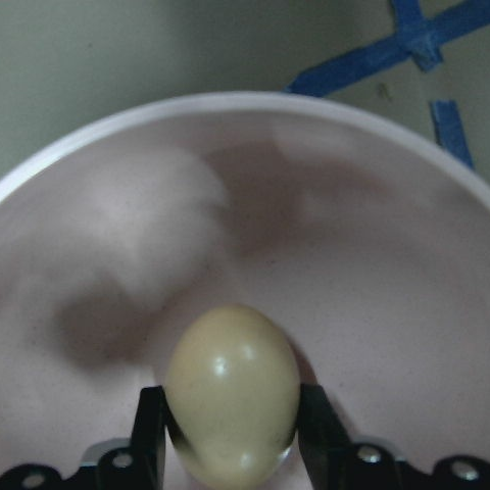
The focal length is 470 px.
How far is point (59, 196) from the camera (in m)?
0.11
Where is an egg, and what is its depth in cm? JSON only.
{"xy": [233, 377], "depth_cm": 13.9}
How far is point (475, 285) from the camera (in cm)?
11.5
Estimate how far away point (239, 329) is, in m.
0.15
